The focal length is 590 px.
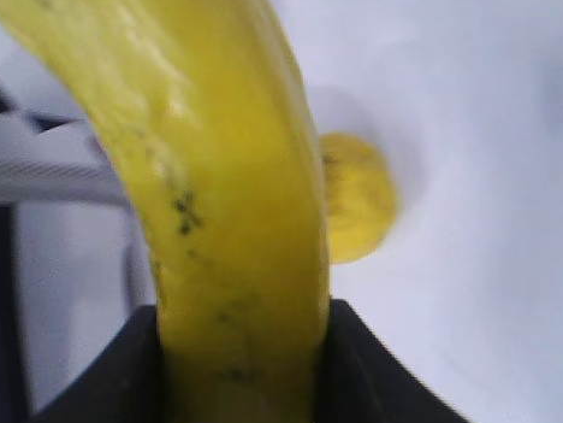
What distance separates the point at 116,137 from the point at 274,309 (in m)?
0.04

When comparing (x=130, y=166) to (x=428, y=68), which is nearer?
(x=130, y=166)

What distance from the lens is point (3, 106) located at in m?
0.30

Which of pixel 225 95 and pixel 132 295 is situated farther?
pixel 132 295

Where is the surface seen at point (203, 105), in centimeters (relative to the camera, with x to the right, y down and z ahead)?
(-1.0, -1.4, 7.8)

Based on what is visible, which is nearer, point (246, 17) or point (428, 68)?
point (246, 17)

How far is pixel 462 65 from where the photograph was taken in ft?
1.08

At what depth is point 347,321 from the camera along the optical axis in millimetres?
106

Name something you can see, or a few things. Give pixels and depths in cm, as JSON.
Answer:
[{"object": "banana", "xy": [218, 213], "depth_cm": 8.2}, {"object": "pear", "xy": [357, 197], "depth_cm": 28.1}]

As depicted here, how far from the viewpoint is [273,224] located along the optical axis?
3.36 inches

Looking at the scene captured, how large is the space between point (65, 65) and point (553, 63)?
0.30 meters

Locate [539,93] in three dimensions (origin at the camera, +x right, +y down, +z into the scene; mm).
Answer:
(134, -61, 320)

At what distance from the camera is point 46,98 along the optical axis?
39.4 centimetres

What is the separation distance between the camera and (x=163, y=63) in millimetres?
75

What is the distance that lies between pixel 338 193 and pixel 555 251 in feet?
0.40

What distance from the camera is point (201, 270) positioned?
0.09 m

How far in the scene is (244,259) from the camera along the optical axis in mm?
86

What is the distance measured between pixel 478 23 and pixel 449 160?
7.5 cm
